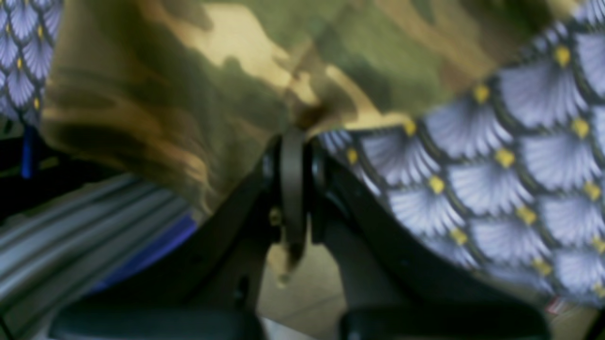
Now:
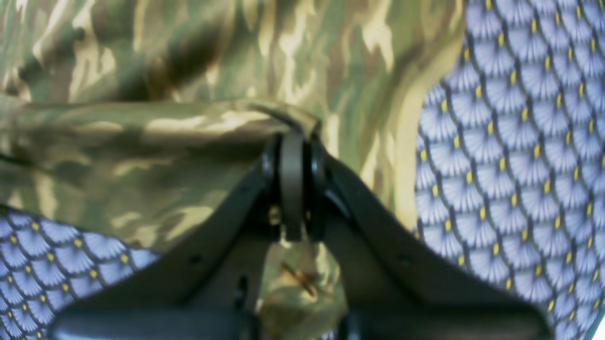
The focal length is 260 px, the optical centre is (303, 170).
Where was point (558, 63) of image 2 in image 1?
out of view
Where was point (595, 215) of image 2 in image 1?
out of view
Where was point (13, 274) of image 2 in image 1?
out of view
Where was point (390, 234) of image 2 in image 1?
on the gripper
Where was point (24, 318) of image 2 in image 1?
out of view
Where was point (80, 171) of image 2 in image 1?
out of view
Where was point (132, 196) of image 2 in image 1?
out of view
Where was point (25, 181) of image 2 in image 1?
out of view
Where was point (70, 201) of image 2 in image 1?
out of view
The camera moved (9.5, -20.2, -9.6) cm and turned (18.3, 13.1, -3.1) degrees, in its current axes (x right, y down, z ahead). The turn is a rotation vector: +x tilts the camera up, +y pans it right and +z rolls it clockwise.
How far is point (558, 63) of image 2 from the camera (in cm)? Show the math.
Match in image 1: out of view, so can't triangulate
Estimated depth: about 19.4 cm
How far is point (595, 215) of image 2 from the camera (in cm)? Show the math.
Match in image 1: out of view, so can't triangulate
Estimated depth: about 19.8 cm
